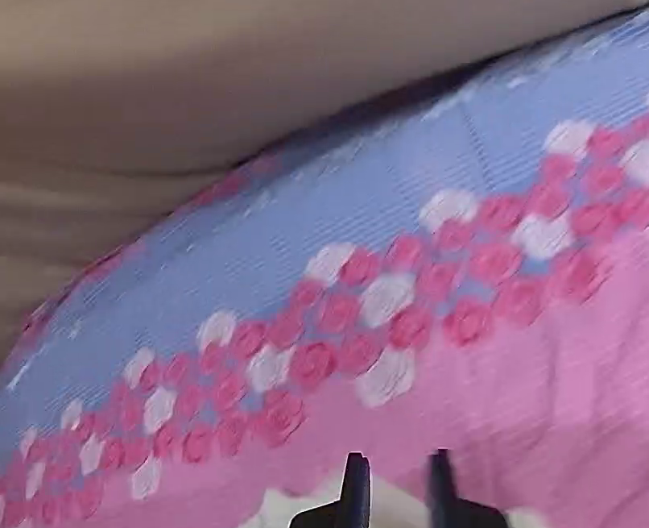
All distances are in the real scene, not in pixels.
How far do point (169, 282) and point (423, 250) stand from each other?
0.848 ft

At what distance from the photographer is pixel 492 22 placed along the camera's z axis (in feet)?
1.25

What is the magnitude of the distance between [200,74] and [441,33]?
211 millimetres

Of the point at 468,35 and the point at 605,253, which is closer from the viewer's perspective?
the point at 605,253

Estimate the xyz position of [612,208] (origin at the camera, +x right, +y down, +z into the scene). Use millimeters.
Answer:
(170, -39, 263)

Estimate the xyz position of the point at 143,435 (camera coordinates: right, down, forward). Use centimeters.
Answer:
(-14.3, 12.5, 35.0)

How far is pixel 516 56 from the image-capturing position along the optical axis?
16.24 inches

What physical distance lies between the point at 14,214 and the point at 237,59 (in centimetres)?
34.0

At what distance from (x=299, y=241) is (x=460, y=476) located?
0.23 metres

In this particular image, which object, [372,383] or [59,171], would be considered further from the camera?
[59,171]

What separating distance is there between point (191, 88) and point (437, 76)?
0.762 feet

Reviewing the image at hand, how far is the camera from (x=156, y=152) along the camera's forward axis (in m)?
0.50

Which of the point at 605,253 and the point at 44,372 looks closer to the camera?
the point at 605,253

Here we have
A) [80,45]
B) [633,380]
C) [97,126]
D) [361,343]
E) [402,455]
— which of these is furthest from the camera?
[97,126]

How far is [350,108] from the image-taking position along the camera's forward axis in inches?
19.36

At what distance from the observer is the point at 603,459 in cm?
18.1

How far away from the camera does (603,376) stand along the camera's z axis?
0.20 metres

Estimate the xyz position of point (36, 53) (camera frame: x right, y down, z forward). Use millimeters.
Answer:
(-257, -194, 358)

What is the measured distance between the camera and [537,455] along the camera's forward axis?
7.84 inches

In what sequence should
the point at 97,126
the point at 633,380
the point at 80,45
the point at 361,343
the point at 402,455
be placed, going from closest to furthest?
the point at 633,380
the point at 402,455
the point at 361,343
the point at 80,45
the point at 97,126

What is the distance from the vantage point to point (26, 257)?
60.0 cm

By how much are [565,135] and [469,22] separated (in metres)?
0.14

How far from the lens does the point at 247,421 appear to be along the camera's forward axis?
0.30 meters
